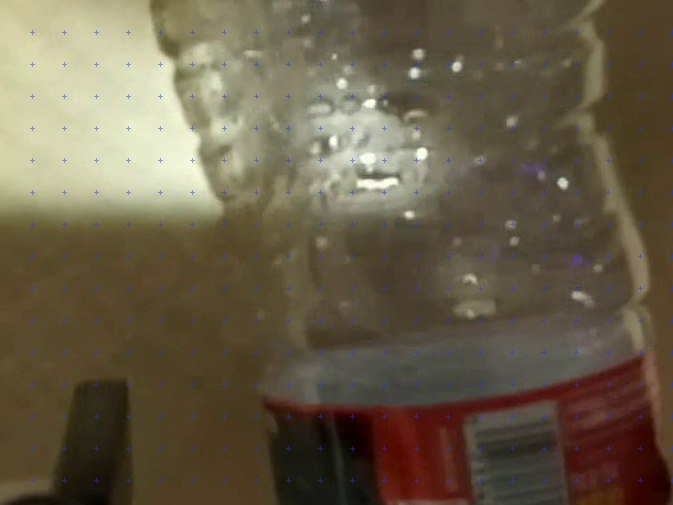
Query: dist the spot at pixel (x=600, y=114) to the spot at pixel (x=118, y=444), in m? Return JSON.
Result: {"result_m": 0.132}
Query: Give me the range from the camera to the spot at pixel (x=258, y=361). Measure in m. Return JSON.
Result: {"result_m": 0.211}
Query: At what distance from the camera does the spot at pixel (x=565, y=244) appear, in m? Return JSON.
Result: {"result_m": 0.158}
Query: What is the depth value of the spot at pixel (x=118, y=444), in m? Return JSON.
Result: {"result_m": 0.132}
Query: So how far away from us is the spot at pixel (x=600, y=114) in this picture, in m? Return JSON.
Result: {"result_m": 0.220}
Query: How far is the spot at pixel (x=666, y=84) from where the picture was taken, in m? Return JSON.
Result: {"result_m": 0.222}
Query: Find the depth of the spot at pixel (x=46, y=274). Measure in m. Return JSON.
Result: {"result_m": 0.204}
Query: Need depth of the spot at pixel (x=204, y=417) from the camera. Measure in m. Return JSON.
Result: {"result_m": 0.210}
